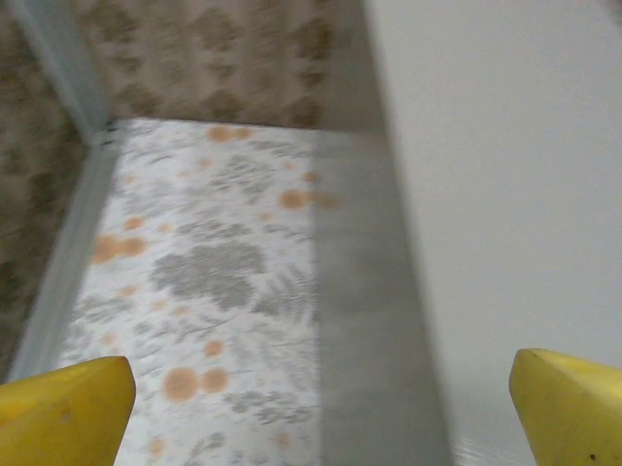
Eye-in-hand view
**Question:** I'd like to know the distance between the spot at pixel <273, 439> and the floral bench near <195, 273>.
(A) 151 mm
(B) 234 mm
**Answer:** (B) 234 mm

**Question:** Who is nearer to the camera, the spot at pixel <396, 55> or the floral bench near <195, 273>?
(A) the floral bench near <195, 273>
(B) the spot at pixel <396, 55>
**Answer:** (B) the spot at pixel <396, 55>

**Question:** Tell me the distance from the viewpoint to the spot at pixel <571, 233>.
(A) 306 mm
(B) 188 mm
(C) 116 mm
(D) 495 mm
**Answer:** (B) 188 mm

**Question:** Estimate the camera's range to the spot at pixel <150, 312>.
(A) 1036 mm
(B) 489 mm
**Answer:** (B) 489 mm

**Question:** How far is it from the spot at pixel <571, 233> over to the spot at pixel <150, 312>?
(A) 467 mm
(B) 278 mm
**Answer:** (A) 467 mm

